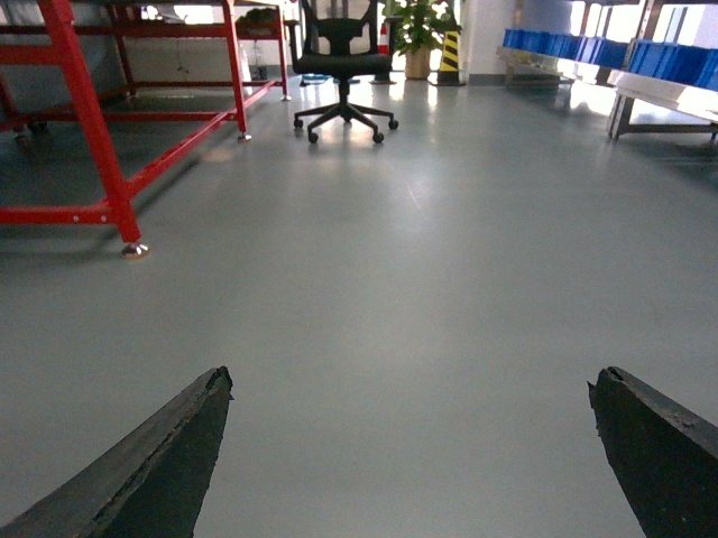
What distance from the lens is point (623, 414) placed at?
0.086 metres

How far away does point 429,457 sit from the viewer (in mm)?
764

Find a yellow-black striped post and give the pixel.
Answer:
[450,50]

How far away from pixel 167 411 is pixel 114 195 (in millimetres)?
1404

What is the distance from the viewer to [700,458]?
6.9 cm

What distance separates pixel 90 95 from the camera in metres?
1.136

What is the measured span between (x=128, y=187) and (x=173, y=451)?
1.598 meters

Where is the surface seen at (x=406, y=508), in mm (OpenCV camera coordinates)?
(62, 357, 686)

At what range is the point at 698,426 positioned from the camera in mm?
76

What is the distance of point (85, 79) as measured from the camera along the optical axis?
112.2 centimetres

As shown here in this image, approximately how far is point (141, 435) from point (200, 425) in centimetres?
1.2

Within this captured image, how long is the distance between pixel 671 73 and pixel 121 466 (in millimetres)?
2601

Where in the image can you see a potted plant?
[417, 29]

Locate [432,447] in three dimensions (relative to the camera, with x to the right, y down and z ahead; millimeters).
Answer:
(115, 299, 782)

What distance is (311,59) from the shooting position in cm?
238.8

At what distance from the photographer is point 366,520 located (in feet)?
2.195
